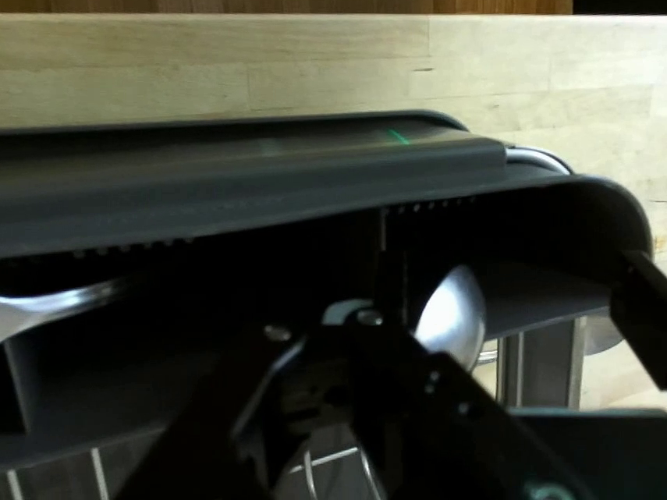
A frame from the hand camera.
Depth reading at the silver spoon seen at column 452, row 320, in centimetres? ~19.0 cm
